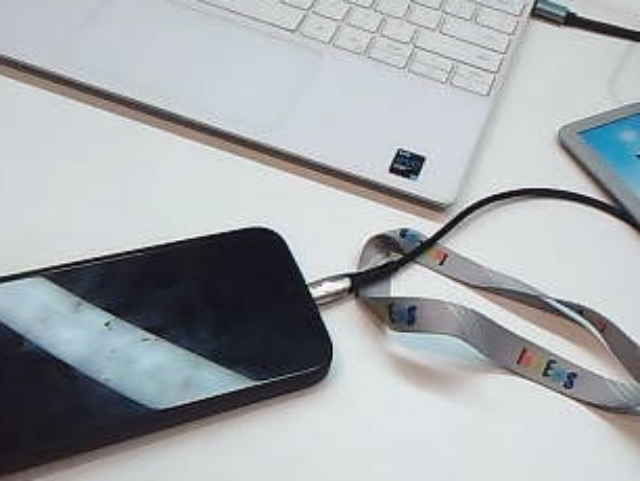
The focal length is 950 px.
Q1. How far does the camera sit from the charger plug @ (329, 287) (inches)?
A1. The depth is 16.1 in.

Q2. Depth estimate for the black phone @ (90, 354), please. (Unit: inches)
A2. 14.7 in, roughly.

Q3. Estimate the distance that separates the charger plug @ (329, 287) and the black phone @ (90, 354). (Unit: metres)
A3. roughly 0.099 m

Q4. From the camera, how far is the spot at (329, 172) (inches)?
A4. The depth is 18.0 in.

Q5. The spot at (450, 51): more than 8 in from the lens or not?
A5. yes

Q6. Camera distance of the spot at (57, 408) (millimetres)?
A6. Depth: 357 mm.

